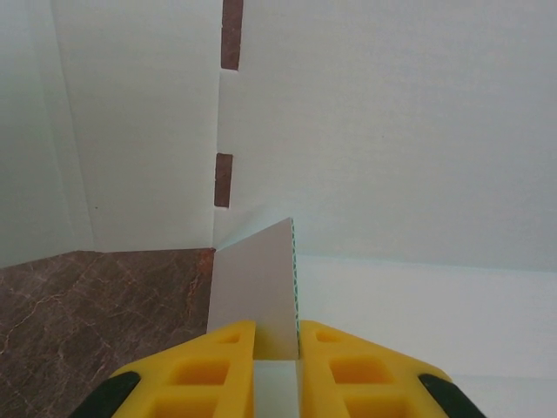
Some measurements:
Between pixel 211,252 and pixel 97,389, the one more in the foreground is pixel 97,389.
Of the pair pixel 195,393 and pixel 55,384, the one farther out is pixel 55,384.
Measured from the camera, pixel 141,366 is 67mm away.
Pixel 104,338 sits 165mm from the camera.
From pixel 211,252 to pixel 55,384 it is 94mm.
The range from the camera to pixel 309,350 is 73mm.
